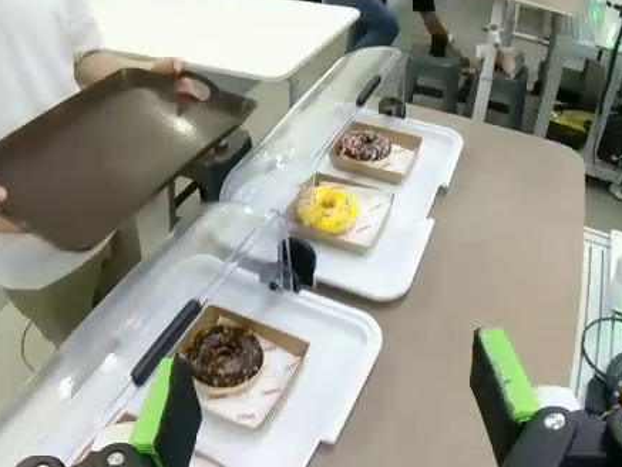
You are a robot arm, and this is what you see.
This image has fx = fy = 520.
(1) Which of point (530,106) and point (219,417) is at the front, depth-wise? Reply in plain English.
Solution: I'd say point (219,417).
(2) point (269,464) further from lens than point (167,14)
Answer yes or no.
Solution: No
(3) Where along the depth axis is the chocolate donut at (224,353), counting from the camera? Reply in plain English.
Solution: Roughly 23.6 inches.
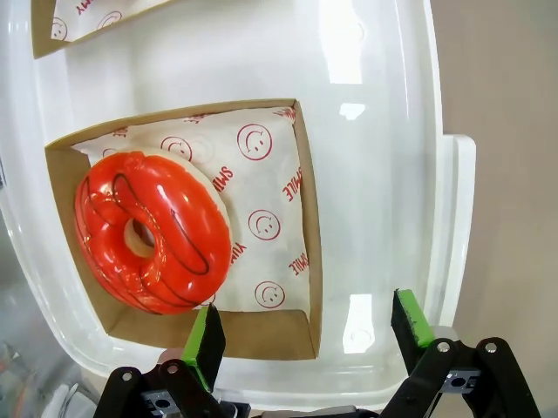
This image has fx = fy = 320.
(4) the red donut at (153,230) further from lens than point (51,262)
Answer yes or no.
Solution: No
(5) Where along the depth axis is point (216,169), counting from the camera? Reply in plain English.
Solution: Roughly 6.3 inches.
